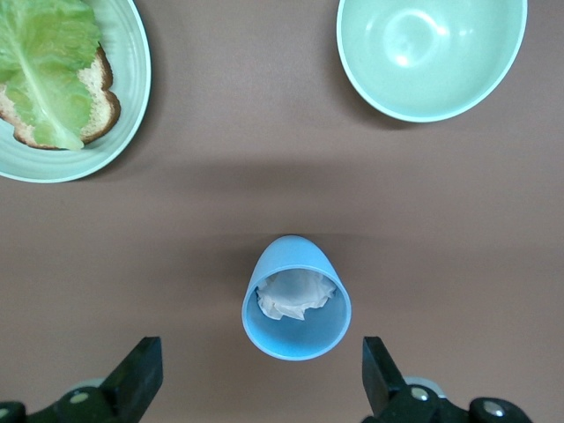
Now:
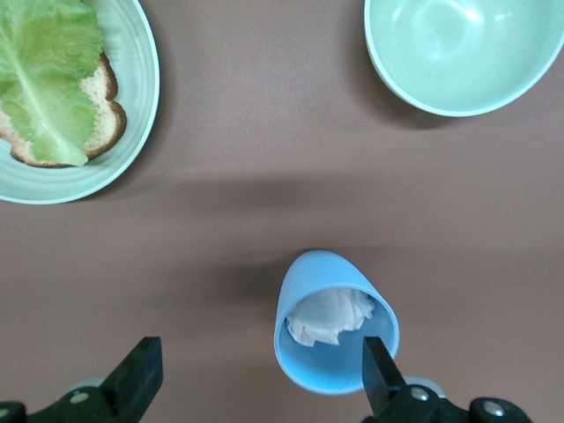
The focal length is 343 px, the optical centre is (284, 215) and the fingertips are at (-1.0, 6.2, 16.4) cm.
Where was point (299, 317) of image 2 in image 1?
[269, 294]
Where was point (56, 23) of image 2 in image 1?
[57, 18]
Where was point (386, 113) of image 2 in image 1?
[360, 113]
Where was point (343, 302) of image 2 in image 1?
[309, 283]
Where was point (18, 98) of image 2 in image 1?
[22, 86]
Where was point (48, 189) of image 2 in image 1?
[47, 169]
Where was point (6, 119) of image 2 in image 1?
[10, 104]
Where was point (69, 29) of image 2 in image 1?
[68, 24]
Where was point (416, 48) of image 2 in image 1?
[389, 55]
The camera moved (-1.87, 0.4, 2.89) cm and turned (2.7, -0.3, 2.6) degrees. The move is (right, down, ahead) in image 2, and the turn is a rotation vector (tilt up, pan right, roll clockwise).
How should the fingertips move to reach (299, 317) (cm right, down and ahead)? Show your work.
In image 1: (269, 294)
Lens distortion: small
Without the rotation = (269, 294) rotated by (-2.7, 0.3, -2.6) degrees = (275, 312)
Disparity in x = 275 - 299 = -24 px
Pixels from centre = 275 - 284 = -9 px
Depth = (focal length · move right - pixels from centre · move ahead) / disparity = (343 · (-1.87) - (-9) · 2.89) / (-24) = (-641.41 - (-26.01)) / (-24) = -615.4 / (-24) = 25.6 cm
Right of the camera = (x - centre x) · depth / focal length = (299 - 284) · 25.6 / 343 = 1.1 cm
Down from the camera = (y - centre y) · depth / focal length = (317 - 215) · 25.6 / 343 = 7.6 cm
From the fingertips = (right, down, depth) - fingertips = (1.1, 7.6, 25.6) - (-1.0, 6.2, 16.4) = (2.1, 1.4, 9.2) cm
Between the fingers? no
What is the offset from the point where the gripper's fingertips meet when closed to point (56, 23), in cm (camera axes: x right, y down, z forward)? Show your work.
In image 1: (57, 18)
Lens distortion: small
Without the rotation = (57, 18) rotated by (-2.7, 0.3, -2.6) degrees = (57, 50)
Disparity in y = 50 - 23 = 27 px
Pixels from centre = 50 - 215 = -165 px
Depth = (focal length · move down - pixels from centre · move ahead) / disparity = (343 · 0.4 - (-165) · 2.89) / 27 = (137.2 - (-476.85)) / 27 = 614.05 / 27 = 22.7 cm
Right of the camera ≈ -15.3 cm
Down from the camera ≈ -12.9 cm
From the fingertips = (right, down, depth) - fingertips = (-15.3, -12.9, 22.7) - (-1.0, 6.2, 16.4) = (-14.3, -19.1, 6.3) cm
Between the fingers? no
